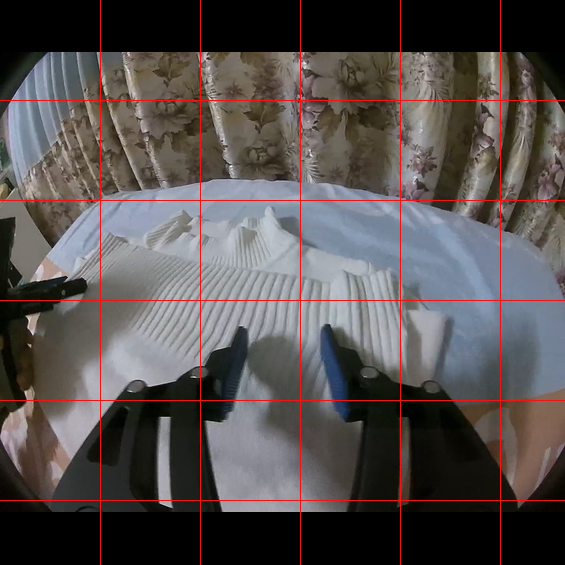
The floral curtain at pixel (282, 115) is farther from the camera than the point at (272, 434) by 32.2 centimetres.
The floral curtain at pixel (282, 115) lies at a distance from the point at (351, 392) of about 54.9 centimetres.
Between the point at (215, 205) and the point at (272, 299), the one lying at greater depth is the point at (215, 205).
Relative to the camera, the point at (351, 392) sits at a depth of 6.7 centimetres.
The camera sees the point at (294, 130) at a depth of 40.5 centimetres.
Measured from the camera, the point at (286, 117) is 41.2 centimetres away.
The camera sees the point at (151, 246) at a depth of 22.7 centimetres.
